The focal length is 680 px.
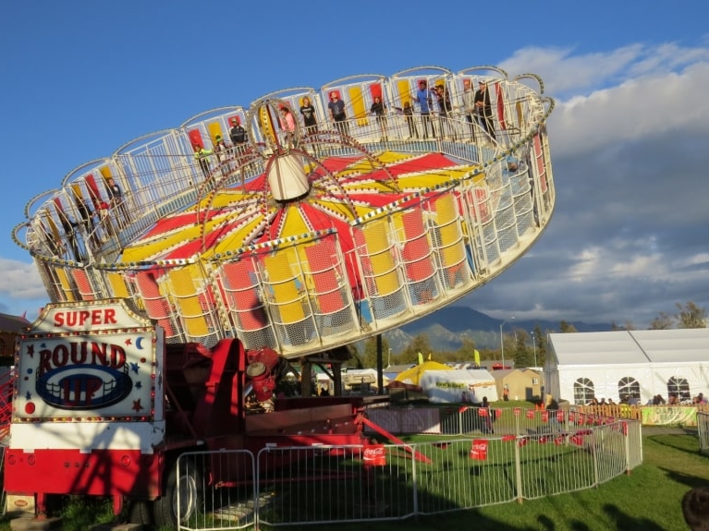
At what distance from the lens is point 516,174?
19395 millimetres

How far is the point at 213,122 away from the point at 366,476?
21.1 m

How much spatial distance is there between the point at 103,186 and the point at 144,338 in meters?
20.7

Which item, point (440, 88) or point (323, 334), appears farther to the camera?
point (440, 88)

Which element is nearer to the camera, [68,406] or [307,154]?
[68,406]

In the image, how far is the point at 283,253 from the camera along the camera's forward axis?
706 inches

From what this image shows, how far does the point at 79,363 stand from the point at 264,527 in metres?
3.09

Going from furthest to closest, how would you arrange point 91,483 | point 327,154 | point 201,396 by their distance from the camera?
point 327,154 → point 201,396 → point 91,483

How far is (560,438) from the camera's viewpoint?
15.6 metres

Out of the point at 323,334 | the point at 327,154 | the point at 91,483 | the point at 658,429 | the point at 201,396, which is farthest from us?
the point at 327,154

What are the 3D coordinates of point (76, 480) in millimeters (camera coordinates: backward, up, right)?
(-8058, -2599, -3356)

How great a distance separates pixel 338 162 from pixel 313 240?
1039 cm

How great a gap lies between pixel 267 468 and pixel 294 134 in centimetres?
1474

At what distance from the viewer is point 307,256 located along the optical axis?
17833 mm

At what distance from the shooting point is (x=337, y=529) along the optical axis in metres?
8.42

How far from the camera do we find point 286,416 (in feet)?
37.5

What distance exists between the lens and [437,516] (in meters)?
9.02

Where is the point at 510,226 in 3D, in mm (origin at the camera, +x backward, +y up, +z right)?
(-19402, 1091, 4365)

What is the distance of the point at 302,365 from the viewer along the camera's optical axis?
21271 millimetres

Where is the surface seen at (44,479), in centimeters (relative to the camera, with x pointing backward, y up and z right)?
(-816, -263, -379)

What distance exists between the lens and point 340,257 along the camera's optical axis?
58.5 feet

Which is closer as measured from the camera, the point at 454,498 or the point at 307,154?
the point at 454,498

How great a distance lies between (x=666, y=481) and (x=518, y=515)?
4060mm
